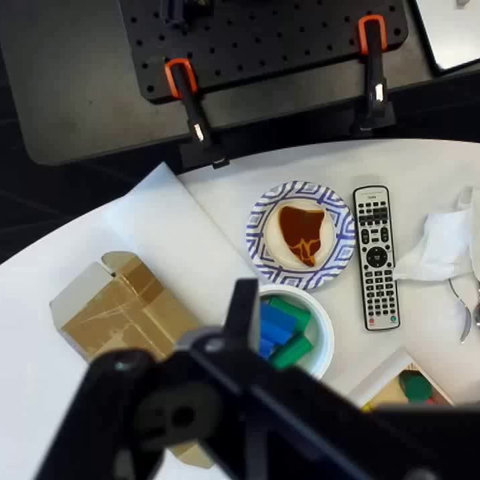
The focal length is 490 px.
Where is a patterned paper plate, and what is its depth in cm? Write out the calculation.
Location: (307, 279)
Edge pixels: (247, 222), (355, 247)
Apparent size = √((355 − 247)² + (247 − 222)²) = 111 px
Physical size ≈ 15.3 cm
Depth = focal length × physical size ÷ apparent size = 490 × 15.3 ÷ 111 = 67.5 cm
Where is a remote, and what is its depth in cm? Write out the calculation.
Location: (375, 237)
Edge pixels: (370, 185), (383, 329)
Apparent size = √((383 − 370)² + (329 − 185)²) = 145 px
Physical size ≈ 20.7 cm
Depth = focal length × physical size ÷ apparent size = 490 × 20.7 ÷ 145 = 70.0 cm
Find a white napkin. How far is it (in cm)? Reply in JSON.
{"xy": [159, 219], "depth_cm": 69.4}
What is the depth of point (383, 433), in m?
0.08
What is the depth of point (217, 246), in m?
0.70
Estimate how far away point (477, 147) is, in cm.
71.2
